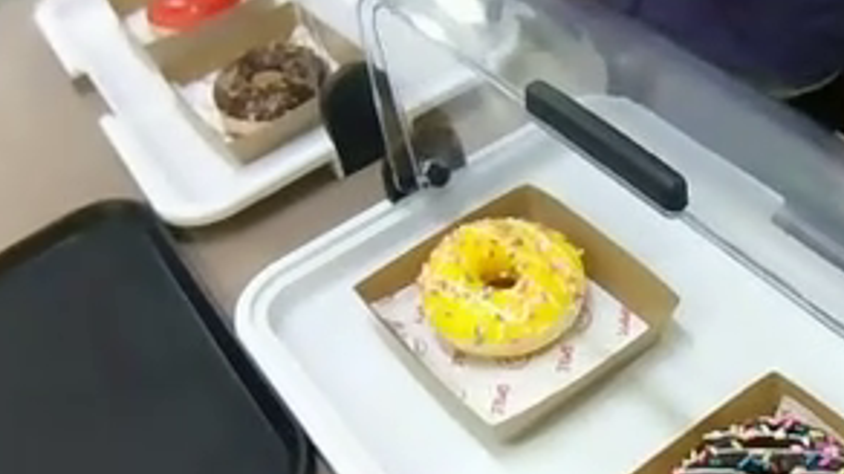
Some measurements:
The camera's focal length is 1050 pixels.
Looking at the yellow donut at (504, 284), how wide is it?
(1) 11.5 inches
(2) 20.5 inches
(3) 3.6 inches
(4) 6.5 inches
3
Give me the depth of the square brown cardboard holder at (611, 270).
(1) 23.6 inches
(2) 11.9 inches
1
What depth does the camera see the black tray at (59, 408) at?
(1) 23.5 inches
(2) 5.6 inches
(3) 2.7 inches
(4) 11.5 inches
1
